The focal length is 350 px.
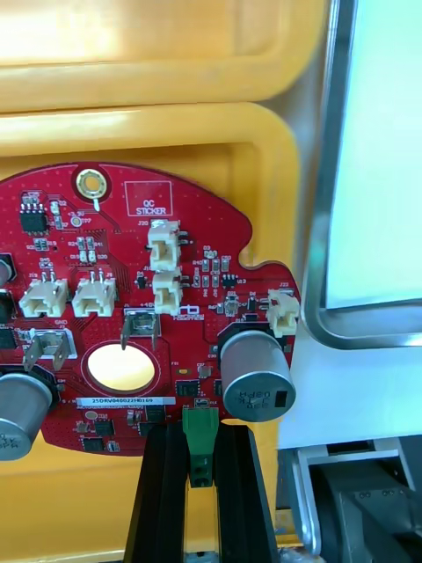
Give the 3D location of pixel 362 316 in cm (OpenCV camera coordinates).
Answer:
(11.6, 3.1, 24.9)

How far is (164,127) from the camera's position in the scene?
13.5 cm

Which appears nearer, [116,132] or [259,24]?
[116,132]

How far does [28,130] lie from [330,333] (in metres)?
0.21

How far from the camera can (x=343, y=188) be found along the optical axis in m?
0.22

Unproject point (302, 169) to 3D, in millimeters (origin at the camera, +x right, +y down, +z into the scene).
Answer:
(60, -62, 208)

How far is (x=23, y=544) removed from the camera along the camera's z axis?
0.871 feet

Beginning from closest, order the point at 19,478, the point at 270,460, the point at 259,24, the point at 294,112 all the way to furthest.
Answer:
1. the point at 259,24
2. the point at 294,112
3. the point at 270,460
4. the point at 19,478

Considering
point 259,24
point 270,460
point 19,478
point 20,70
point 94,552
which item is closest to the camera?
point 20,70

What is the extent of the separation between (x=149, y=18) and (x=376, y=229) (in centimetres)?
18.3

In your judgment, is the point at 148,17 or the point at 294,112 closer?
the point at 148,17

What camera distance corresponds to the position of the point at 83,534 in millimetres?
271

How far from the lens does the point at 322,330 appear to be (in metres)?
0.23

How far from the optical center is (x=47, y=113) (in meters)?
0.13

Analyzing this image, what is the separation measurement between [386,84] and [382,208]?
0.07 meters

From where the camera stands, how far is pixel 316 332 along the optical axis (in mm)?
232

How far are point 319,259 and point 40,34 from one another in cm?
19.7

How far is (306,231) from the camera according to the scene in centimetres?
22.0

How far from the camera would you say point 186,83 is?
12.9cm

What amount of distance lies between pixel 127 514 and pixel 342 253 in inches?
10.54

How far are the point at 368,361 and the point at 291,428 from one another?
0.301ft

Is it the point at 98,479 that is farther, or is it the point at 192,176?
the point at 98,479

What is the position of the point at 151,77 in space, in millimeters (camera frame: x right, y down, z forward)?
(-19, -72, 127)
